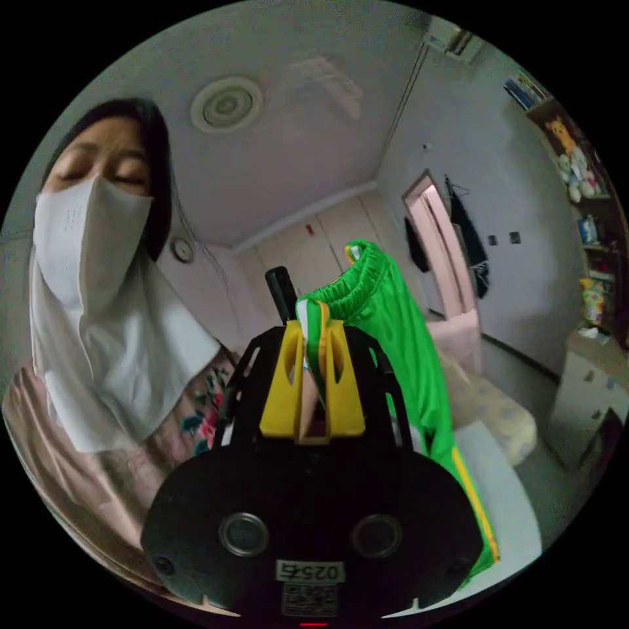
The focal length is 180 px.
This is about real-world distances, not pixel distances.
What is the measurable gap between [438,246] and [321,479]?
301.5 centimetres

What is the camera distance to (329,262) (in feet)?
10.439

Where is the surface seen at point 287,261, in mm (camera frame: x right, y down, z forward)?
(-523, -1087, 3277)

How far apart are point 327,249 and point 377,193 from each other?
1.413 metres

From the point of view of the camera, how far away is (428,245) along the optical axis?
2.261 meters

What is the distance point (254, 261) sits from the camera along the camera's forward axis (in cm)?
336.1

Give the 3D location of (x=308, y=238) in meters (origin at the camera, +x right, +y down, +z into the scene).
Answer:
(-0.145, -1.489, 3.136)

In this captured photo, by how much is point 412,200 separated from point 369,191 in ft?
3.228

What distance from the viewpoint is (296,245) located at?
3.192 m

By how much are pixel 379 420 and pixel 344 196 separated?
11.933 ft

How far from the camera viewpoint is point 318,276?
3.264 meters

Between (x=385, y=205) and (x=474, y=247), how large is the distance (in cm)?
203.5

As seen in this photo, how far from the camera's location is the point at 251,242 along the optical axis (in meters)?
3.294

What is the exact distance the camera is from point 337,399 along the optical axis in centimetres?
6.9

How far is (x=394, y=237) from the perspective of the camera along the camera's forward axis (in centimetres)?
290.1

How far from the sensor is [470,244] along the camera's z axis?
132.3 centimetres

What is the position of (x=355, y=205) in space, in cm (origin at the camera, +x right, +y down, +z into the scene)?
(69.9, -205.5, 287.9)

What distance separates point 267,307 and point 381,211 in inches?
109.29
